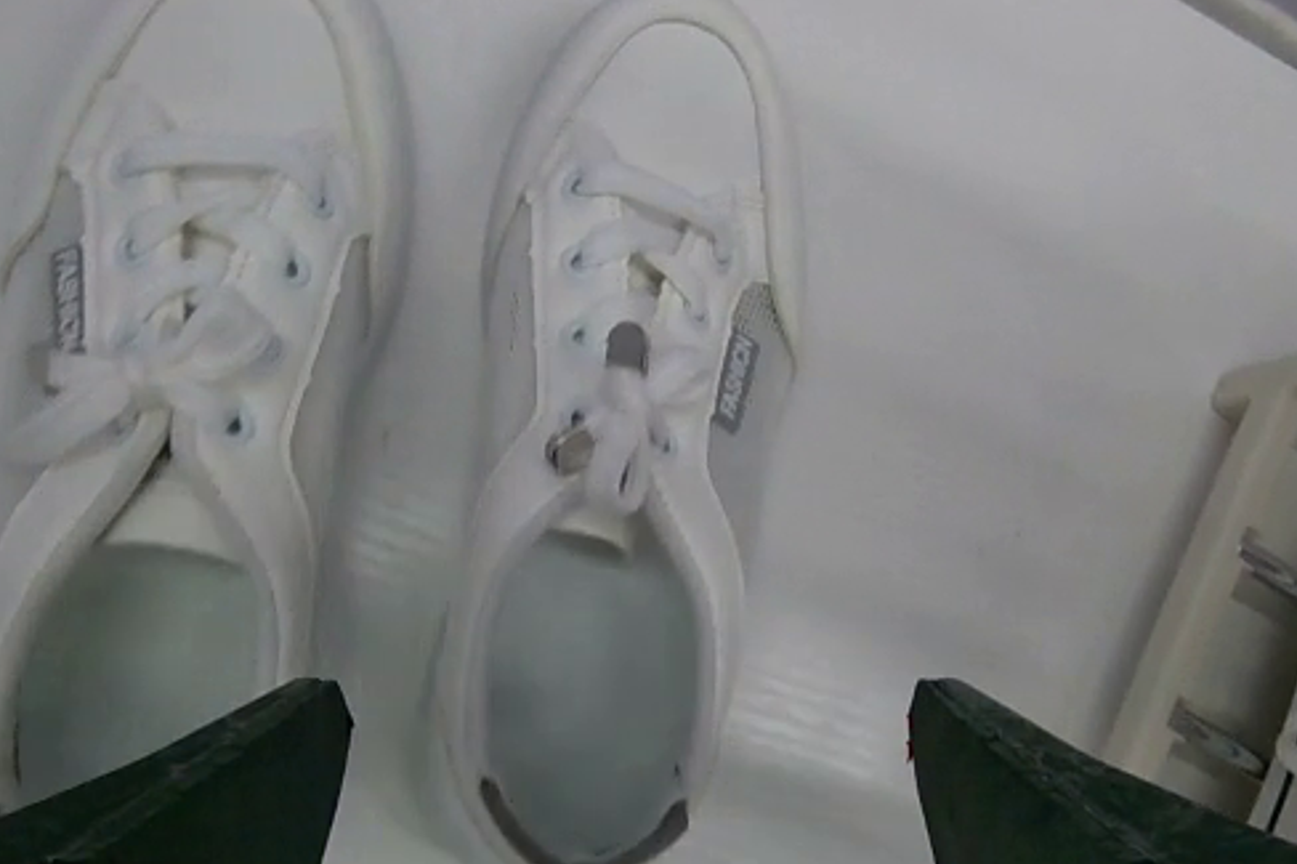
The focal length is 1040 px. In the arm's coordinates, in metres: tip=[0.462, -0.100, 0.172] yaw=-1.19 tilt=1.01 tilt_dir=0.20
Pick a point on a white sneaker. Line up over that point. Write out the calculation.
White sneaker: at (644, 235)
Where the gripper would land: (507, 691)
Offset right in the picture ≈ 0.024 m
Offset up in the picture ≈ 0.107 m
Picture right, in the arm's axes = (cos(yaw), sin(yaw)) = (cos(-1.19), sin(-1.19)) = (0.372, -0.928)
Picture up, in the arm's axes = (-sin(yaw), cos(yaw)) = (0.928, 0.372)
Move = offset right * picture right + offset up * picture up = 0.024 * (0.372, -0.928) + 0.107 * (0.928, 0.372) = (0.108, 0.018) m
Target = tip + move = (0.462, -0.100) + (0.108, 0.018) = (0.570, -0.082) m
Length of the move = sqrt(0.108^2 + 0.018^2) = 0.109 m
Lined up before moving (within 0.02 m)? 0.109 >= 0.02, so no
